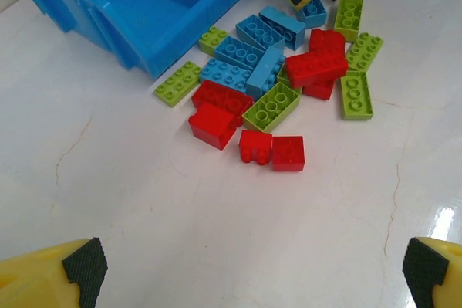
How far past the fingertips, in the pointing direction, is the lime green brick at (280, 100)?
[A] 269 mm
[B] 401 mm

A

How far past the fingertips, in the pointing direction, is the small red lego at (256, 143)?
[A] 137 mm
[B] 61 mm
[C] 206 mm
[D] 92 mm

C

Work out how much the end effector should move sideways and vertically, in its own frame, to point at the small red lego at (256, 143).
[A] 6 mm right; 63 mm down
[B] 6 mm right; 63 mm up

A

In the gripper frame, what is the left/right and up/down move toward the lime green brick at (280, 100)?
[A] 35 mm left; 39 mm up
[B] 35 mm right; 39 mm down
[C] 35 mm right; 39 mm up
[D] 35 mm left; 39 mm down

B

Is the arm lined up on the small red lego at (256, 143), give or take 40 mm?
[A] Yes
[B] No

B

